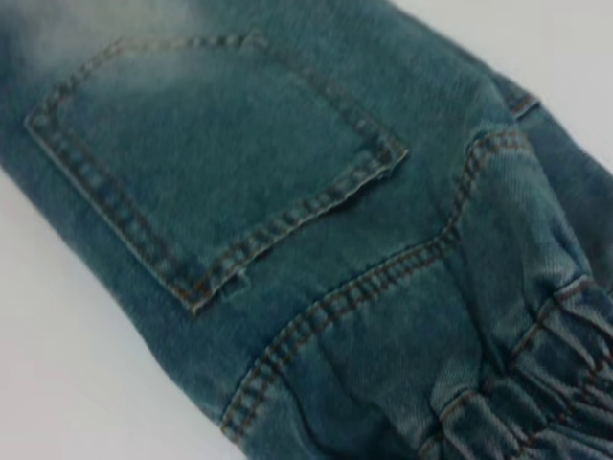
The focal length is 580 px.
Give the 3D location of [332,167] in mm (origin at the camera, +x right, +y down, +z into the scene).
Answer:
(9, -29, 262)

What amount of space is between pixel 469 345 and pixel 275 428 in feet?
0.27

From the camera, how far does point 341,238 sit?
24.7cm

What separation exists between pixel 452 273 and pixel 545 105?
9.7 centimetres

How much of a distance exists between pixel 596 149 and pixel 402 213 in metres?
0.09

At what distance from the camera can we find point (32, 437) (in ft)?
0.75

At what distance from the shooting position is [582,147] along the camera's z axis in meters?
0.26

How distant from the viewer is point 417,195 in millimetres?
256

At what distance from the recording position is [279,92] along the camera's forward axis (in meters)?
0.28

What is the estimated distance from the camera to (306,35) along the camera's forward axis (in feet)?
0.98

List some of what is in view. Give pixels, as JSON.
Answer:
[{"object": "pocket", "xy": [211, 144]}, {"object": "puckered waist", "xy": [546, 383]}]

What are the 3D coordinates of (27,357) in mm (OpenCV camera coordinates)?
(-118, 52, 242)

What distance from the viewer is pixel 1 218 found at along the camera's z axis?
271 millimetres

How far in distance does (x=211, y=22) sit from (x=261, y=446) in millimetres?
210

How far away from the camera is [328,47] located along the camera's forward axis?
0.29 meters
